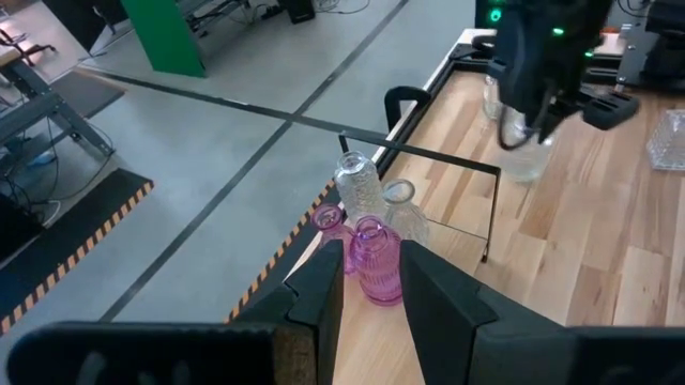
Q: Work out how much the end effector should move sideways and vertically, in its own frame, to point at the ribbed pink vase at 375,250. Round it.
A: Go 2 centimeters right and 12 centimeters down.
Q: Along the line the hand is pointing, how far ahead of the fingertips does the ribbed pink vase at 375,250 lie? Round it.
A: That'd be 23 centimeters.
